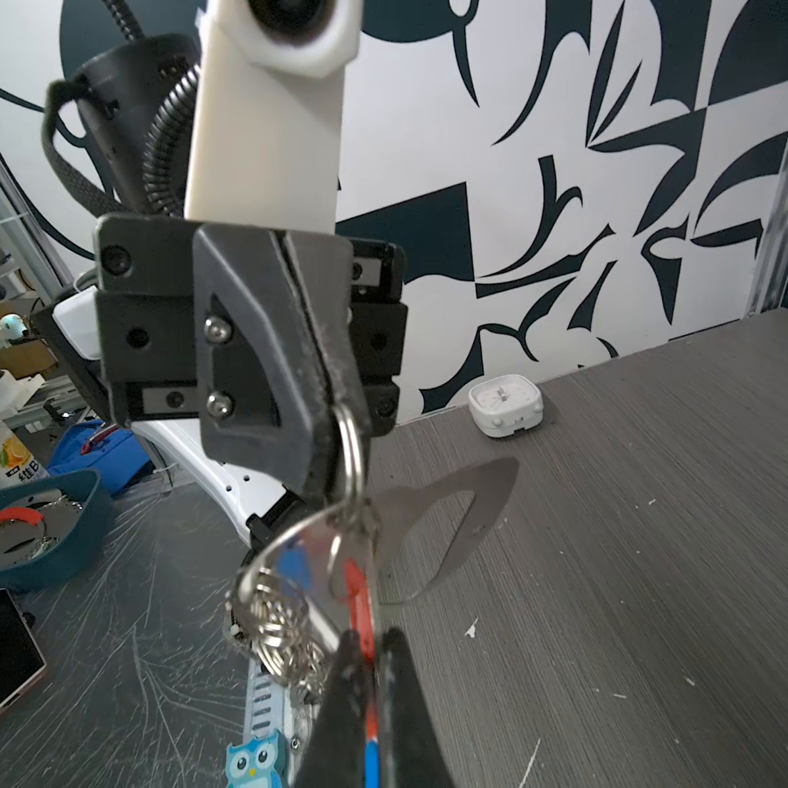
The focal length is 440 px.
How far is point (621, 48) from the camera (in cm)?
53.3
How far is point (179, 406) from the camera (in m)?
0.154
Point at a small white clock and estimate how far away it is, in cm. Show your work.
Location: (506, 400)
Endpoints: (473, 416), (540, 394)
Size in pixels = √((540 - 473)² + (416 - 394)²) = 71 px
True size ≈ 9.5 cm
Distance from the camera = focal length × true size / size in pixels = 440 × 9.5 / 71 = 58.9 cm
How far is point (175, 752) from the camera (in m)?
0.410
